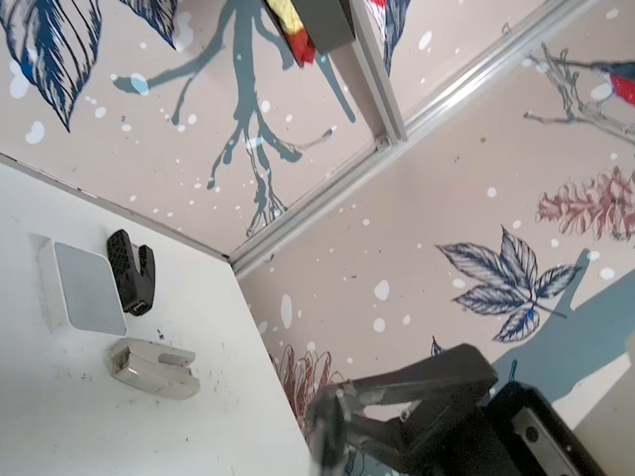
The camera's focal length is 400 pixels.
### How long is the grey stapler at (150, 366), measured along its longest visible side? No need to be exact.
10 cm.

